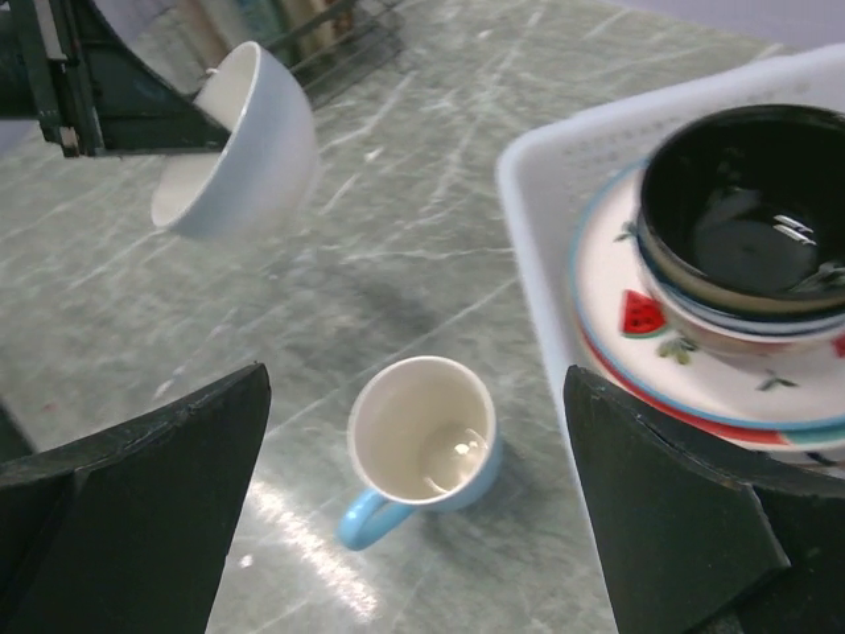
Q1. If the robot turns its camera a little to the right, does the watermelon-patterned plate at (784, 392) move toward the middle of the view?
A1. Yes.

Q2. Which half of the photo could be discarded by mistake without losing the part of the watermelon-patterned plate at (784, 392), left or right?
A2. Left.

